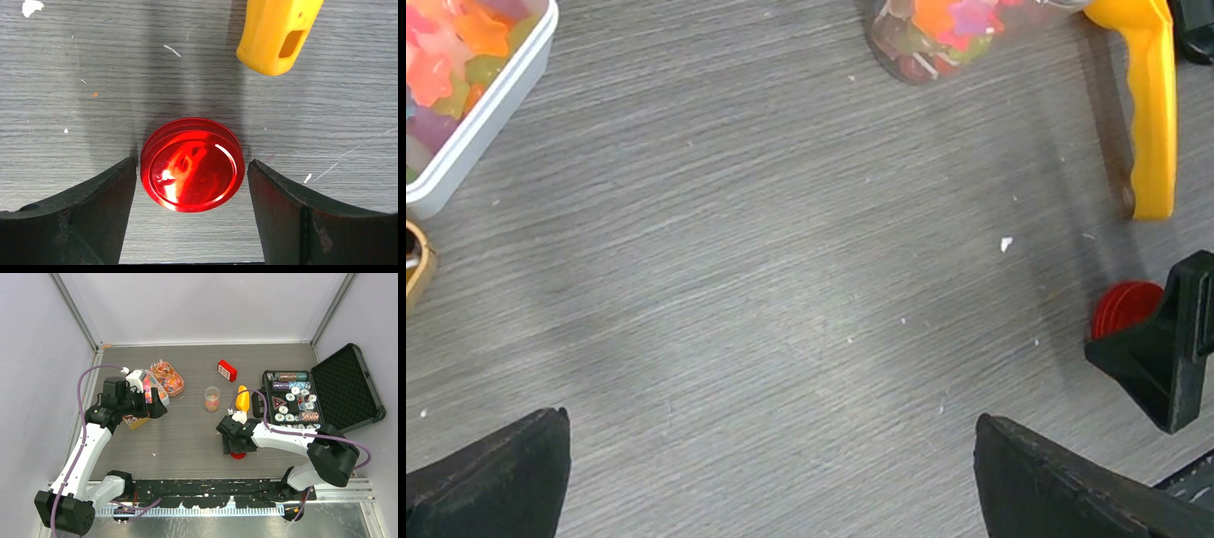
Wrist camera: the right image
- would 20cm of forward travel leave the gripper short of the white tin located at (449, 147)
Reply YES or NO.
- NO
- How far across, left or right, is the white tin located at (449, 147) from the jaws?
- 11.3cm to the left
